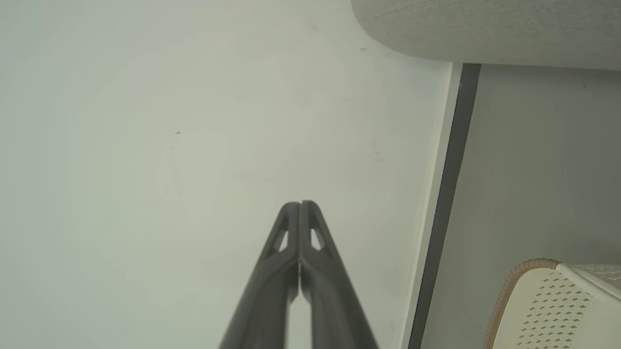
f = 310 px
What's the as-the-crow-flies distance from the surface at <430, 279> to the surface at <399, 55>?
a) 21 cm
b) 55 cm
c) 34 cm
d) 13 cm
b
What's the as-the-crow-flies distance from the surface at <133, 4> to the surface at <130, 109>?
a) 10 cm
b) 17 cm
b
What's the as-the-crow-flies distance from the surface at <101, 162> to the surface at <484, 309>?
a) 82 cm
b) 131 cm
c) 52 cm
a
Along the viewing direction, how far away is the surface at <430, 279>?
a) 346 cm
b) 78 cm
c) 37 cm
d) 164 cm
b
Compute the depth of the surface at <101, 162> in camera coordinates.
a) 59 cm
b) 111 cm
a
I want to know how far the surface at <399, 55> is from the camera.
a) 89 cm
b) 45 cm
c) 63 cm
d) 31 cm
c
